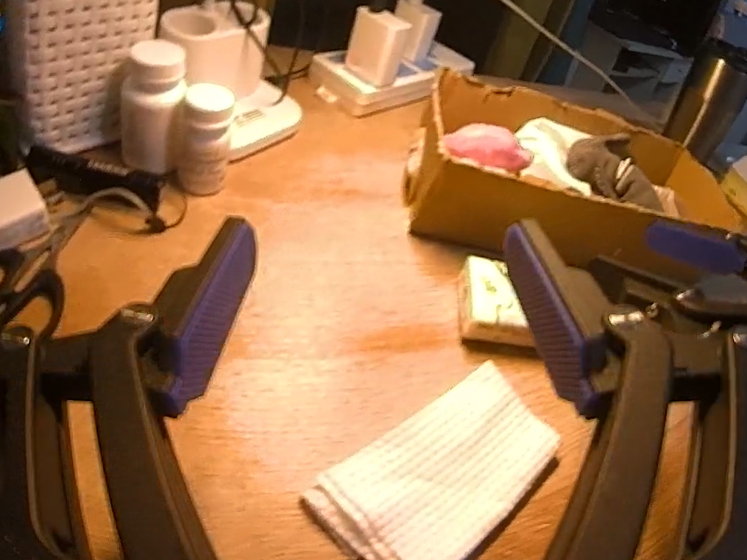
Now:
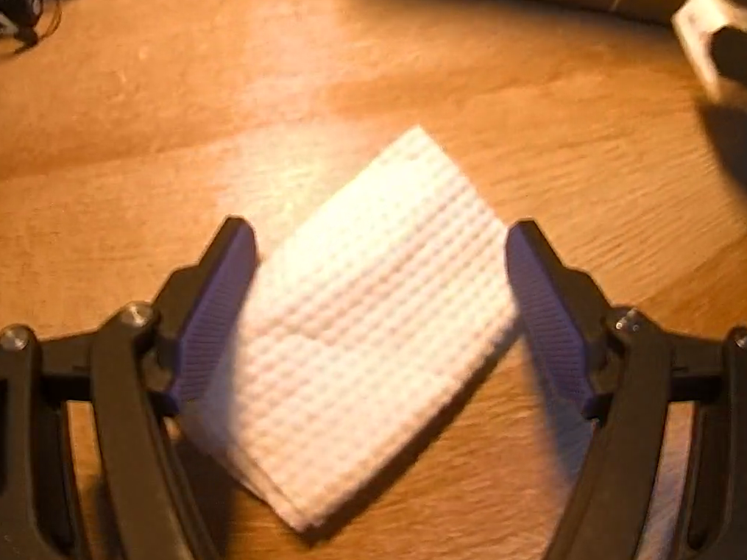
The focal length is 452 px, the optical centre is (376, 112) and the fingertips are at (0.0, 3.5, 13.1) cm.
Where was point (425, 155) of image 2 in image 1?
[494, 379]
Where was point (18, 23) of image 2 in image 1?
[146, 206]
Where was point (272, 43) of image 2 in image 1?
[372, 285]
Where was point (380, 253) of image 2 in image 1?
[468, 434]
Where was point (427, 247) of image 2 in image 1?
[493, 431]
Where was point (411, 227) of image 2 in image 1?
[485, 420]
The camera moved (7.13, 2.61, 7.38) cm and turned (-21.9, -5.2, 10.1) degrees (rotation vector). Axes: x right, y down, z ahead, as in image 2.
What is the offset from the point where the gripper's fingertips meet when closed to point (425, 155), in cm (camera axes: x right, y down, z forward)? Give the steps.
Same point in image 1: (494, 379)
Lens distortion: too large to triangulate
Depth by eye ≈ 13.2 cm
Right of the camera = (x - centre x) · depth / focal length = (425 - 376) · 13.2 / 452 = 1.4 cm
Down from the camera = (y - centre y) · depth / focal length = (155 - 112) · 13.2 / 452 = 1.3 cm
Offset = (right, down, depth) - fingertips = (1.4, 1.3, 13.2) - (0.0, 3.5, 13.1) = (1.4, -2.2, 0.1) cm
Between the fingers? no
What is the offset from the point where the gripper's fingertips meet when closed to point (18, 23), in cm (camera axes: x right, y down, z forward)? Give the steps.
Same point in image 1: (146, 206)
Lens distortion: too large to triangulate
Depth by eye ≈ 16.4 cm
Right of the camera ≈ -17.4 cm
Down from the camera ≈ -4.3 cm
Offset = (right, down, depth) - fingertips = (-17.4, -4.3, 16.4) - (0.0, 3.5, 13.1) = (-17.4, -7.8, 3.3) cm
Between the fingers? no
